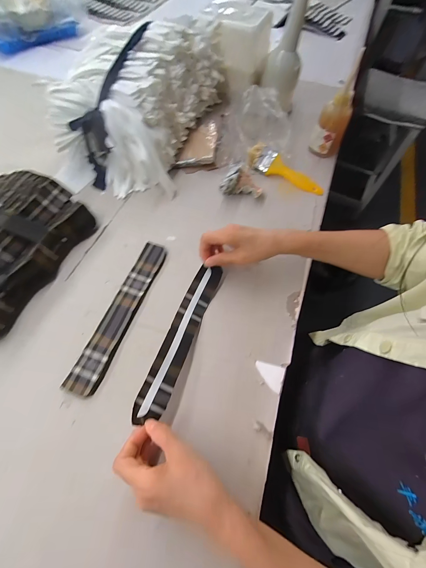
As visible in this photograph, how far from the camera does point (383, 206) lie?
137.1 cm

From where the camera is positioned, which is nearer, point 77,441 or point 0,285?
point 77,441

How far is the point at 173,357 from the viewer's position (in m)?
0.349

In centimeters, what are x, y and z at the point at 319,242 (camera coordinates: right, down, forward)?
(16.1, -6.4, 38.3)

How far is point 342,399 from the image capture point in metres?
0.319

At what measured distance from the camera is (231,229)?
14.83 inches

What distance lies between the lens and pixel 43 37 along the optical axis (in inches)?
32.53

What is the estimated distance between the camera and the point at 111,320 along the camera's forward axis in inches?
15.50

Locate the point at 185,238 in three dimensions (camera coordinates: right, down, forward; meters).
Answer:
(-0.052, -0.087, 0.478)

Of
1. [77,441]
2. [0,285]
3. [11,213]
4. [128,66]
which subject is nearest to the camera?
[77,441]

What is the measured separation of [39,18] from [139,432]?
1.185 meters

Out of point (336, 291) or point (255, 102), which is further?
point (336, 291)

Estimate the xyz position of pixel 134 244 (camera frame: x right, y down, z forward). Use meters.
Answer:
(-0.144, -0.073, 0.460)

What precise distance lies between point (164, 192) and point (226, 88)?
1.055ft

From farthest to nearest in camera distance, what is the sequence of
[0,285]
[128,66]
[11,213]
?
[128,66], [11,213], [0,285]

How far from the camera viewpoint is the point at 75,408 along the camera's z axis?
1.144 feet

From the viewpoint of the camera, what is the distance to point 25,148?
0.553 m

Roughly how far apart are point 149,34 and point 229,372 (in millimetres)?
642

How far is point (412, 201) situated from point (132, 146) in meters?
1.577

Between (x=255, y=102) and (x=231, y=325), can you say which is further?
(x=255, y=102)

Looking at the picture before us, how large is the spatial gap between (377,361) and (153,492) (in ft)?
0.919

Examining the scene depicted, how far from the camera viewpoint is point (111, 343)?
0.378 meters

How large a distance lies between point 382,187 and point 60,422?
1591 mm
